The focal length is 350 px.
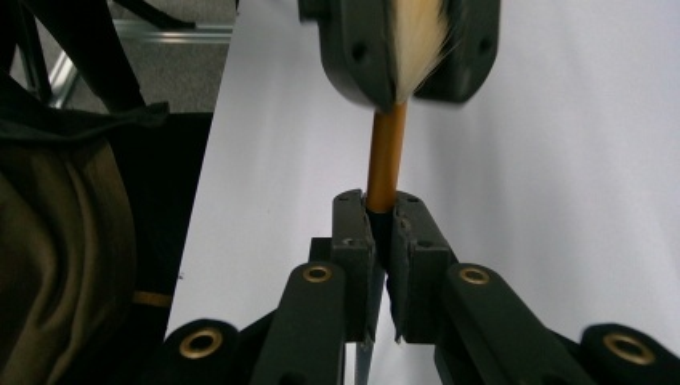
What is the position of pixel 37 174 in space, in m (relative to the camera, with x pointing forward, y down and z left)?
(0.264, -0.014, 0.230)

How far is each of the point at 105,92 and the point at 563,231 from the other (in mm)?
497

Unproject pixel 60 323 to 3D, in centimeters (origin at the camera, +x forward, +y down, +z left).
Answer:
(24.3, 9.2, 19.6)

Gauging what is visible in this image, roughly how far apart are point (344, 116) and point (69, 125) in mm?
263

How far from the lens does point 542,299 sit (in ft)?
0.571

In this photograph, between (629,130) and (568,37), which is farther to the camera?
(568,37)

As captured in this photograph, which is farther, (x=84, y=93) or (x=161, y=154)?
(x=84, y=93)

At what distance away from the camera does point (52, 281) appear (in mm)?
246

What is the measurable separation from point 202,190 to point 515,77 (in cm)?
21.6

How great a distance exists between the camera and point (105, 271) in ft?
0.897

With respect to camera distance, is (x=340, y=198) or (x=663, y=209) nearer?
(x=340, y=198)

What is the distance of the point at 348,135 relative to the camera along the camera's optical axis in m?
0.219

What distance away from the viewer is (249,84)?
9.42 inches

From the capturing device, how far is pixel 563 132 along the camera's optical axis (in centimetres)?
21.5

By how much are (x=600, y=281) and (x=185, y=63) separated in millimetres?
1150

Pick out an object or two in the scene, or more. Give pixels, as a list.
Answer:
- pale bristle tuft (420, 40)

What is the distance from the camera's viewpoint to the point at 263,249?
19.0 centimetres

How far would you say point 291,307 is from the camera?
0.199 feet
